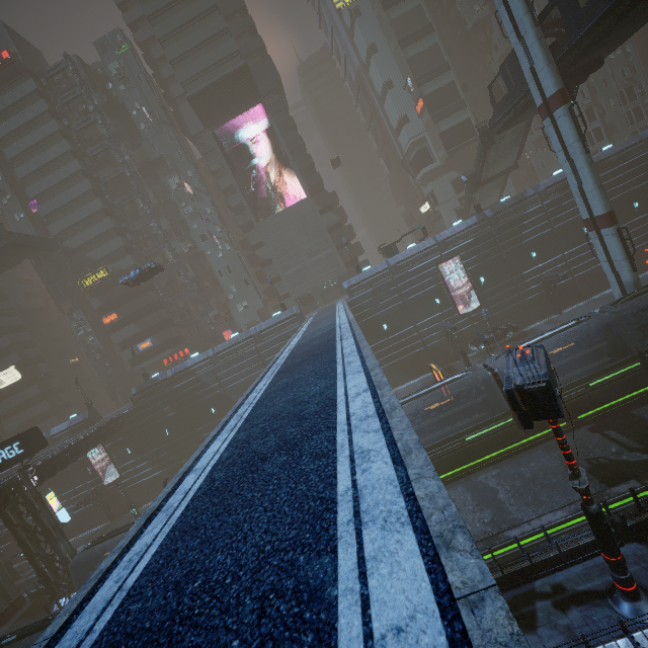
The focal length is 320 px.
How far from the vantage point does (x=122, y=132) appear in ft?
164

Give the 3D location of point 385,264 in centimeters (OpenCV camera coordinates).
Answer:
(711, -688, 3762)

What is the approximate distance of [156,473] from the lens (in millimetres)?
41188

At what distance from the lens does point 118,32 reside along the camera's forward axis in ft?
153

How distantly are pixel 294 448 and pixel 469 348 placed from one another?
36.9 meters

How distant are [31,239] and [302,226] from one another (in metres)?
37.2

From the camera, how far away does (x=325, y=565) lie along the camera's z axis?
2822mm

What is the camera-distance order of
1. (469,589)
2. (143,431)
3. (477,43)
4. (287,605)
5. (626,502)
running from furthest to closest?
(477,43) → (143,431) → (626,502) → (287,605) → (469,589)

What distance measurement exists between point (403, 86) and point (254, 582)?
65.3 m

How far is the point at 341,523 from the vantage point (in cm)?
321

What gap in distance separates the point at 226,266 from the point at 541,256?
42.0 m

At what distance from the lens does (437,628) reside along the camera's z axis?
6.55ft

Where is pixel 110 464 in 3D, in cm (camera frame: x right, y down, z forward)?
(-2724, 1792, 4141)

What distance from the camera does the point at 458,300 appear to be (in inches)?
1468

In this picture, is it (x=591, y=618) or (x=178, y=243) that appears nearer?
(x=591, y=618)

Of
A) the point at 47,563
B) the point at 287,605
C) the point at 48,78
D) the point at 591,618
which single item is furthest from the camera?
the point at 48,78

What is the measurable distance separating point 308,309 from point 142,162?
33.3m

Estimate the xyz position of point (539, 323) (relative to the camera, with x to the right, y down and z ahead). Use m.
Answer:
(24.34, -0.06, 36.66)

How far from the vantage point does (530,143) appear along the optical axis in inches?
2263

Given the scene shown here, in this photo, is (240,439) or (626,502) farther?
(626,502)

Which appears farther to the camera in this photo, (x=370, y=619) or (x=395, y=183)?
(x=395, y=183)

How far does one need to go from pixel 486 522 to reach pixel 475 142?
53.2 meters

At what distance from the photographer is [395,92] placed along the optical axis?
5272cm
